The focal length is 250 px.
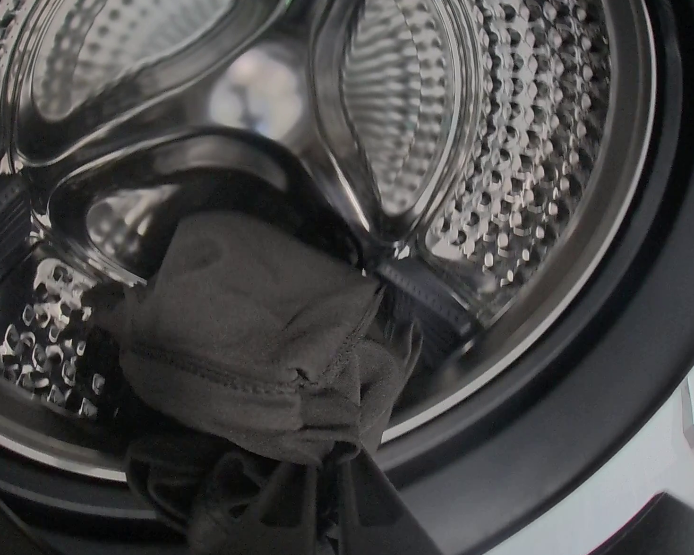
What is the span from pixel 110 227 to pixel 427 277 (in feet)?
1.172

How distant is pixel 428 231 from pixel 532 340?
9.72 inches

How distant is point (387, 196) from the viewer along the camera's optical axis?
1.000 ft

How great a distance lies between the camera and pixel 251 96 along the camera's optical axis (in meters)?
0.165

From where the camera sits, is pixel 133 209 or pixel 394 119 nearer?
pixel 133 209

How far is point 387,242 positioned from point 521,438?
278 millimetres

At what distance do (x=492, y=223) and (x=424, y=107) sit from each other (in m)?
0.161

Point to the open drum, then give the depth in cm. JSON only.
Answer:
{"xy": [492, 130], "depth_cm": 24.9}

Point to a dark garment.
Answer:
(248,339)

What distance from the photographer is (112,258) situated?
7.60 inches

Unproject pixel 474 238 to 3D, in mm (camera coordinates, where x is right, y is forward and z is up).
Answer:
(154, 282, 49)

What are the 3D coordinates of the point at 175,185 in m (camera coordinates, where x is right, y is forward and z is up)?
(-0.155, 0.190, 0.089)

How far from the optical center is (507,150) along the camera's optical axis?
23.9 centimetres

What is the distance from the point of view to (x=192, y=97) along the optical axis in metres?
0.145

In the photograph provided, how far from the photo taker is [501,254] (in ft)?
0.820

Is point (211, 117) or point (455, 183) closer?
point (211, 117)

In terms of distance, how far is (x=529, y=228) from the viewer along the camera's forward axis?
0.735ft

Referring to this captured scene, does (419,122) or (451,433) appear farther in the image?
(419,122)

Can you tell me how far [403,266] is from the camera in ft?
1.009
